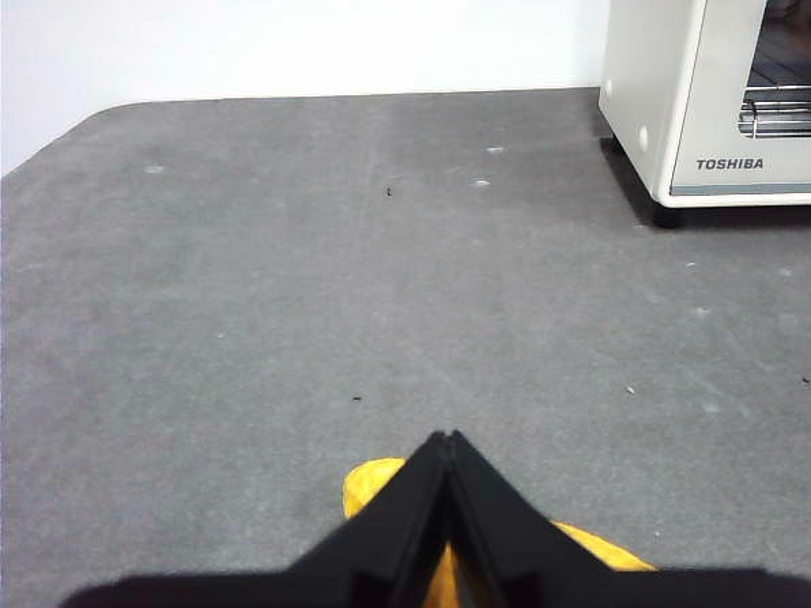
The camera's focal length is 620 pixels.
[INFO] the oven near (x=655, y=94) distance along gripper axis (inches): 13
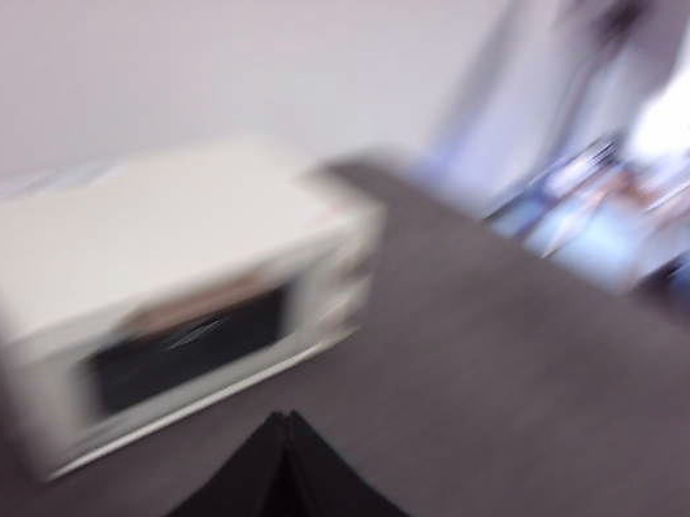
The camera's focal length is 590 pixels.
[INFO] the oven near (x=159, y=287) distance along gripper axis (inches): 14
